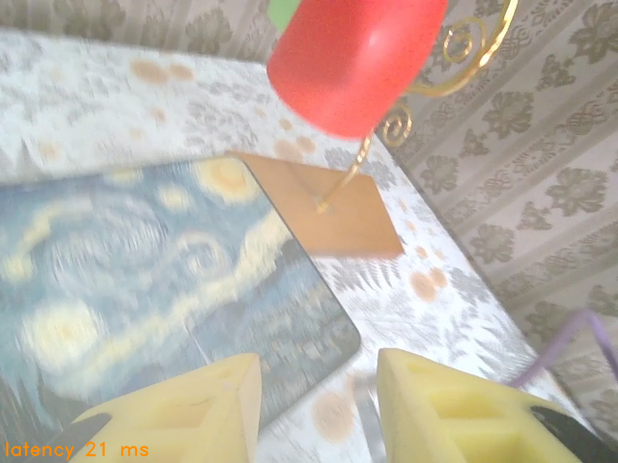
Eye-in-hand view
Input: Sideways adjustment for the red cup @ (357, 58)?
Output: Right: 2.1 centimeters.
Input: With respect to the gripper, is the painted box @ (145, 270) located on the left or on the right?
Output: Left.
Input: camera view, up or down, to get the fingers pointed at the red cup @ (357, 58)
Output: Up.
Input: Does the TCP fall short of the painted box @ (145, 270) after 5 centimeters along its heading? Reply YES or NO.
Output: YES.
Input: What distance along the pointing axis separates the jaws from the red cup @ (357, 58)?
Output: ~14.2 centimeters.
